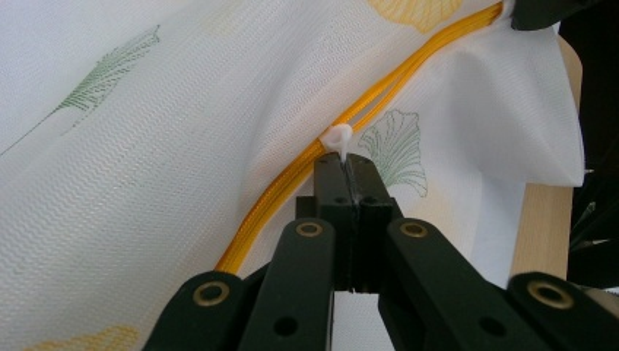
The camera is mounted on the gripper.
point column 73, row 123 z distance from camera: 10.3 cm
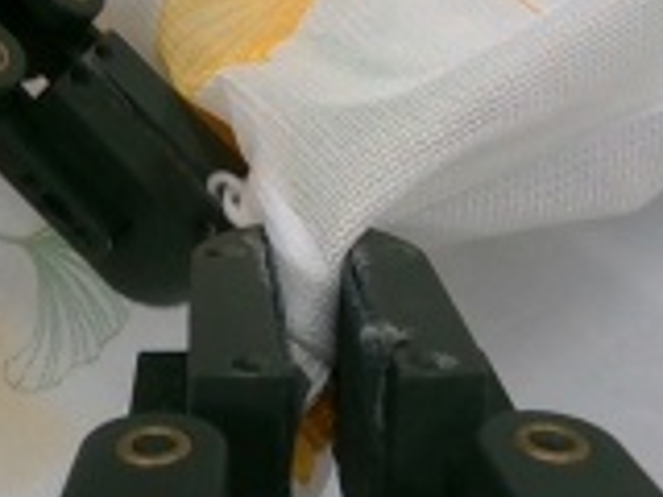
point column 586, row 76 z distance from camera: 12.0 cm
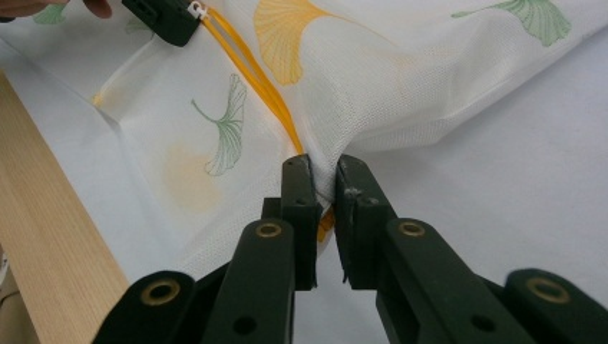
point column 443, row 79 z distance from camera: 12.5 cm
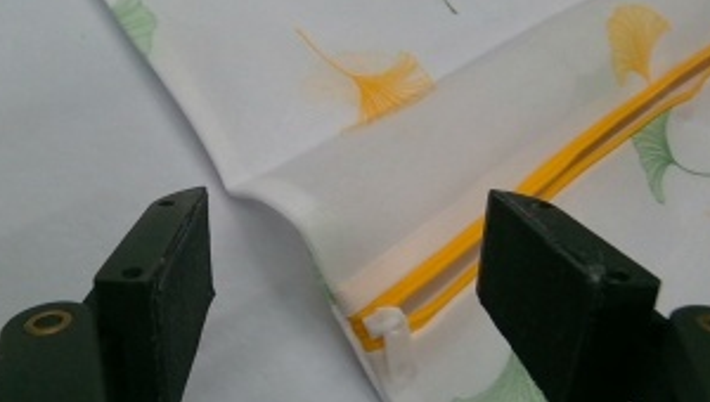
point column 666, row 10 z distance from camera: 27.2 cm
